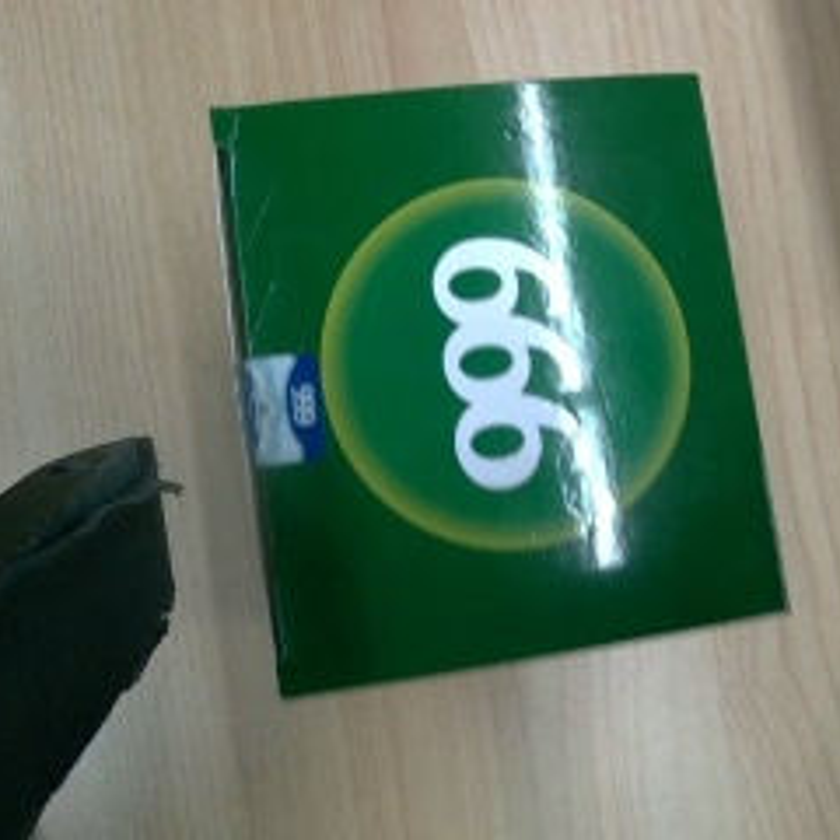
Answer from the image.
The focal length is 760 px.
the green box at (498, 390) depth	11 centimeters.
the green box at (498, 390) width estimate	7 centimeters.
